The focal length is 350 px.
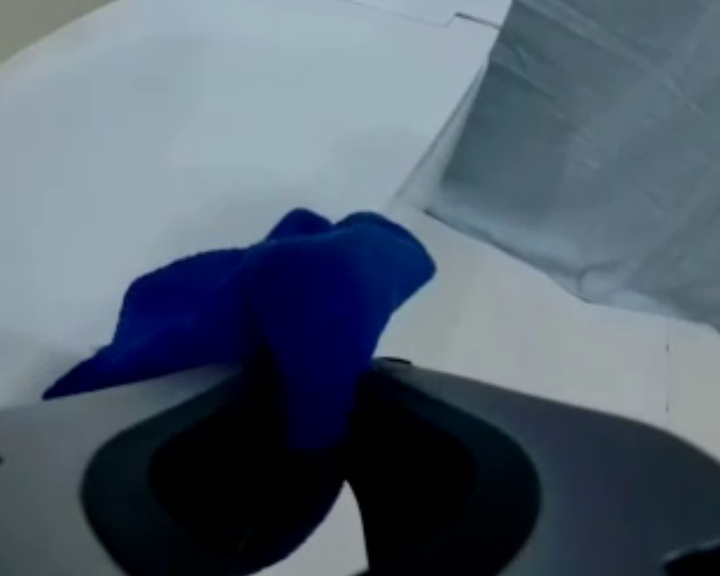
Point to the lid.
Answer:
(131,148)

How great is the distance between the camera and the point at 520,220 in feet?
2.305

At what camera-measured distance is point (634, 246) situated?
2.013 feet

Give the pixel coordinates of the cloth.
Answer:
[273,304]

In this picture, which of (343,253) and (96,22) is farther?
(96,22)

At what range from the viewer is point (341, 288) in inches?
3.82

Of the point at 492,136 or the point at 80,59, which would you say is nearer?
the point at 80,59

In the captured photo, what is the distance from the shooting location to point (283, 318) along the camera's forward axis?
0.309ft

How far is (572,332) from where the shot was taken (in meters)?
0.727

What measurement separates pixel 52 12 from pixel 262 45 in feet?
2.903

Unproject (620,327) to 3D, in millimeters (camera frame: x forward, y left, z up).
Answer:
(738, -585, -119)

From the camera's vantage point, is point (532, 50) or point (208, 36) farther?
point (532, 50)

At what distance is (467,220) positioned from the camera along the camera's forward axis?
2.485 feet

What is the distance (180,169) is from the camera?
0.151m

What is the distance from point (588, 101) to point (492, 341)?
1.536ft

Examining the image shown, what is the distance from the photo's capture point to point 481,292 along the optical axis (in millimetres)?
741

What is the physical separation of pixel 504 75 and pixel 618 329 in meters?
0.611

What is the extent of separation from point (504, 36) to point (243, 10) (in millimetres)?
414

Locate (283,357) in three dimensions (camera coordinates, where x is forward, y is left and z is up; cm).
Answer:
(9.5, 2.0, -1.9)
